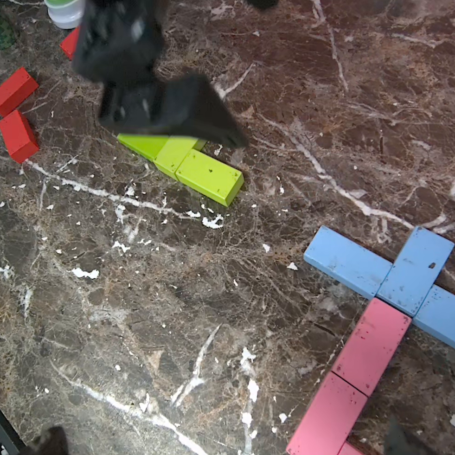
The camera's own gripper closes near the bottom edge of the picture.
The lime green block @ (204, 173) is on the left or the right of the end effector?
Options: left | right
left
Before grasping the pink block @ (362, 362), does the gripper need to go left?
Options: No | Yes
No
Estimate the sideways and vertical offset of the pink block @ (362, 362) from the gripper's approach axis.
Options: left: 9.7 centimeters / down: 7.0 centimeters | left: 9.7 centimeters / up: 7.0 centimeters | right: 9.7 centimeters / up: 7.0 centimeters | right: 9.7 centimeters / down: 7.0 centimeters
right: 9.7 centimeters / down: 7.0 centimeters
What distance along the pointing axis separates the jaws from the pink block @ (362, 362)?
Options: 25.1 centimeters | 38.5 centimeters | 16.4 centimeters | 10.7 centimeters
10.7 centimeters
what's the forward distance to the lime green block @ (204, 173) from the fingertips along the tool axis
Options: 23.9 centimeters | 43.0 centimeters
23.9 centimeters
